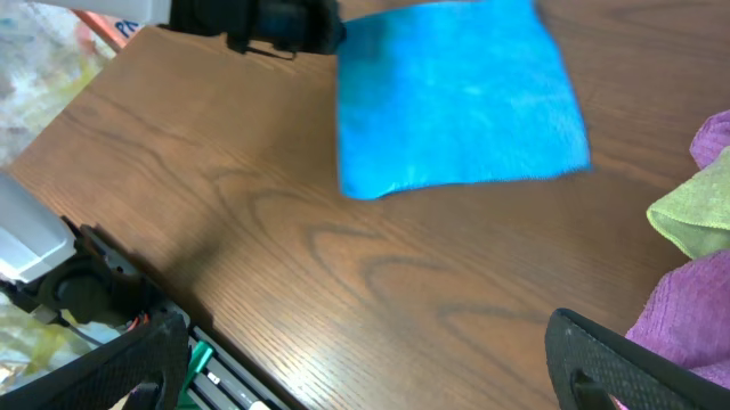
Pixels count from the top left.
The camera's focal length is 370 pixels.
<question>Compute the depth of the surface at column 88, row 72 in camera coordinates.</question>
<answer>1.026 m</answer>
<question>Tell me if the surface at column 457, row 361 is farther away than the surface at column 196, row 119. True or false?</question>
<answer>false</answer>
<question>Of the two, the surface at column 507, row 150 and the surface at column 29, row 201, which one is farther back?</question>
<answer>the surface at column 507, row 150</answer>
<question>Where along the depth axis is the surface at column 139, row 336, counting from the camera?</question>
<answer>0.077 m</answer>
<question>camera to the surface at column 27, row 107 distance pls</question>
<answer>0.962 m</answer>
